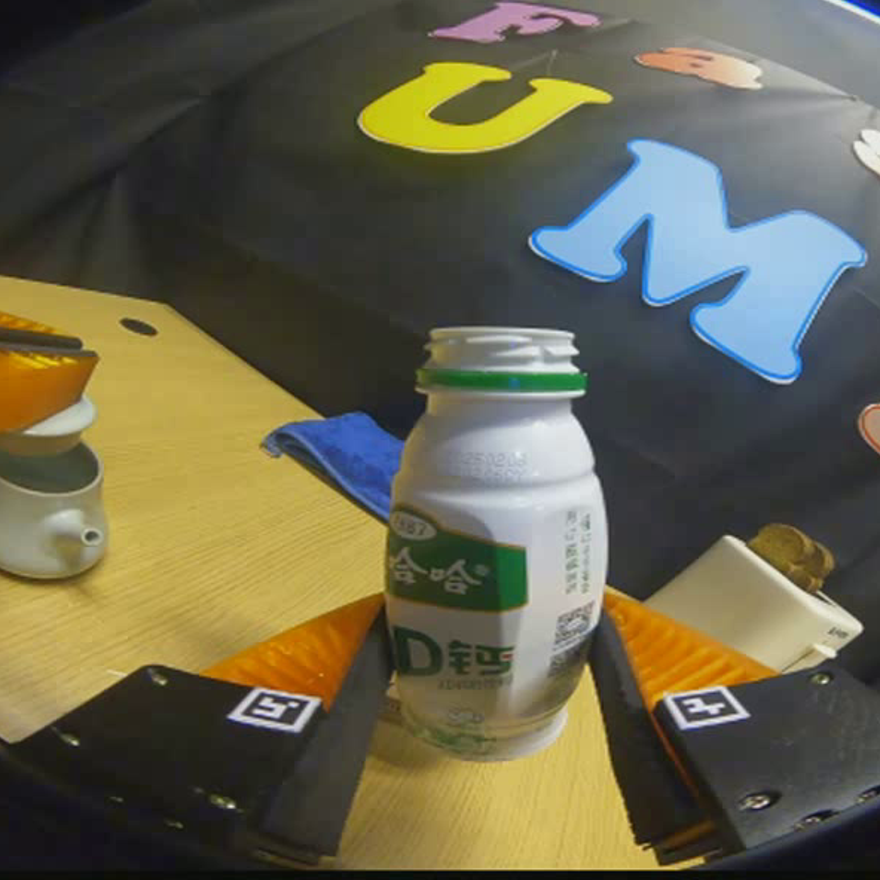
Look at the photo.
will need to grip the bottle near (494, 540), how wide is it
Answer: About 5.2 cm, judging by the image.
